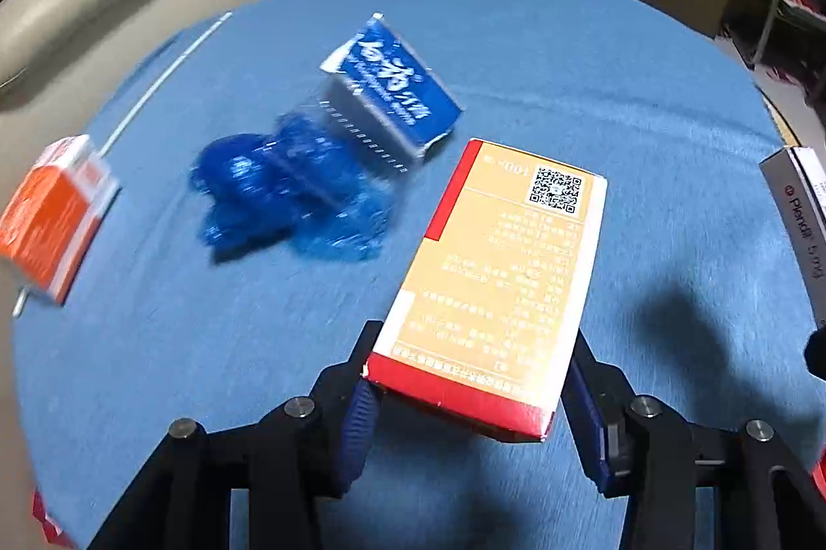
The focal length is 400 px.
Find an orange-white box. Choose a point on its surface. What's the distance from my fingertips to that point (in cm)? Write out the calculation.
Where the fingertips would meet: pixel (464, 332), depth ≈ 13.1 cm
Orange-white box: pixel (476, 338), depth ≈ 9.6 cm
Ahead = object depth − fingertip depth = 9.6 − 13.1 = -3.5 cm
Right of the fingertips ≈ 0.3 cm
Down from the fingertips ≈ -0.8 cm
Total distance = √(ahead² + right² + down²) = √((-3.5)² + 0.3² + (-0.8)²) = 3.6 cm
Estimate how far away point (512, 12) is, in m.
0.45
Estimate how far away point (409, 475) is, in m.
0.16
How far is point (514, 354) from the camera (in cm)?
9.3
